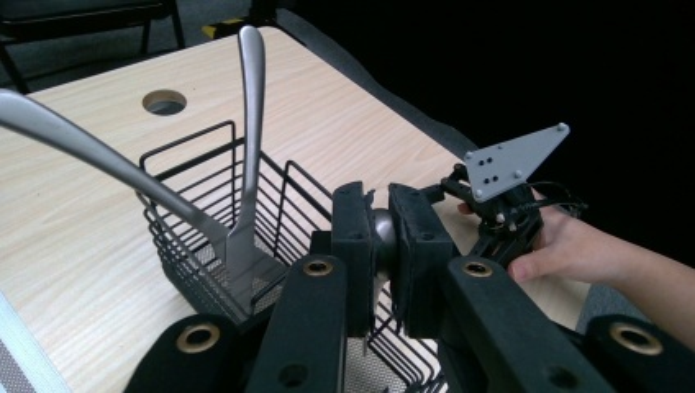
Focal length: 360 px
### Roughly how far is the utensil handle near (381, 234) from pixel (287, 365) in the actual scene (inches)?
About 2 in.

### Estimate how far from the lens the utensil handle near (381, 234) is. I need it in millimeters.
Approximately 95 mm.

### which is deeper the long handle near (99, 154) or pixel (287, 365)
The farther one is the long handle near (99, 154).

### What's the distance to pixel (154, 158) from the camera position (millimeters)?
It's about 377 mm away.

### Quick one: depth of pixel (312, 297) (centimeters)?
Looks like 6 cm.

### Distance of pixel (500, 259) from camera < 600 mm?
yes

